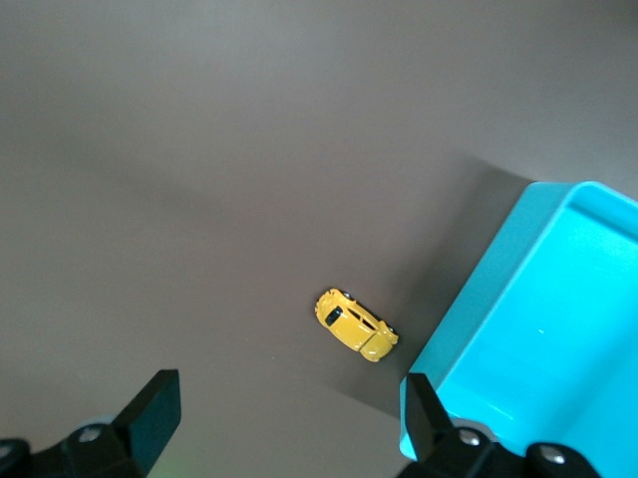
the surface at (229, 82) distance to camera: 42 cm
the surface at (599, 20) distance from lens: 38 cm
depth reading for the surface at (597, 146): 41 cm
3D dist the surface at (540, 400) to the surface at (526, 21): 44 cm
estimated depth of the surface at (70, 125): 44 cm
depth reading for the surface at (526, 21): 38 cm
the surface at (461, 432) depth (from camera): 11 cm
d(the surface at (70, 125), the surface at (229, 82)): 20 cm
